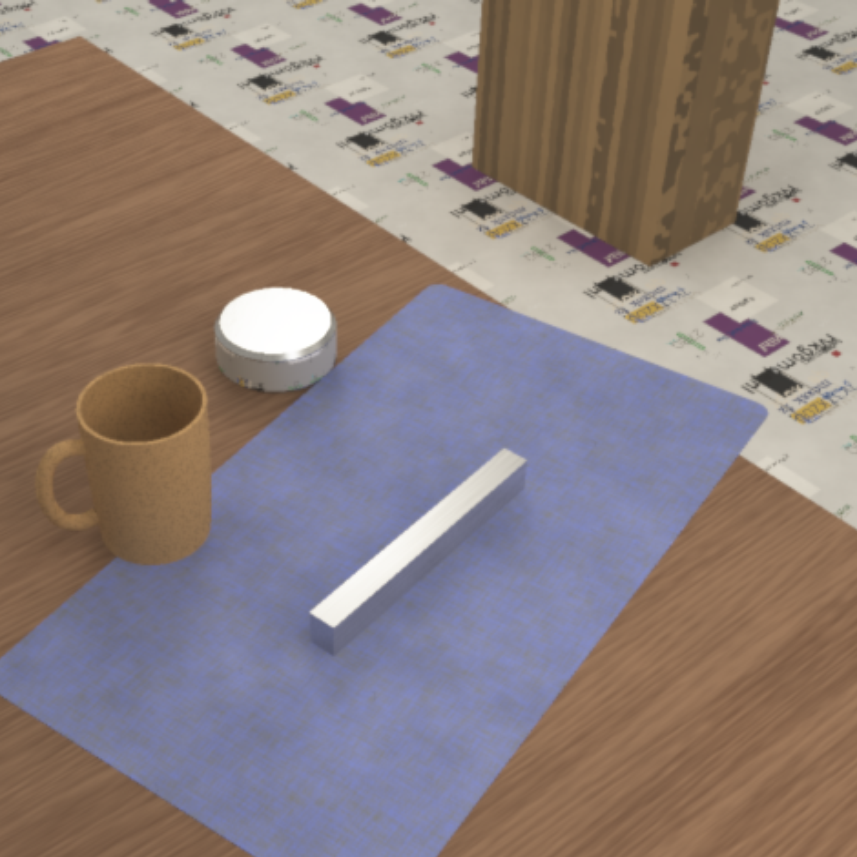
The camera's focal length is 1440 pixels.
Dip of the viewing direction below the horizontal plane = 40°
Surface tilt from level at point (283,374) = 90°
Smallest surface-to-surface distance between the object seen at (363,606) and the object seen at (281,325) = 6.0 in
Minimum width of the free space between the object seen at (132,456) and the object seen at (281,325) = 4.2 in
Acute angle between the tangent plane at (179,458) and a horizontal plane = 89°
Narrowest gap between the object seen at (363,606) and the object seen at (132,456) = 3.9 in
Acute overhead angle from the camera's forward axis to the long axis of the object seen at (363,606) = 36°
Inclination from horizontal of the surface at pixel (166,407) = 89°
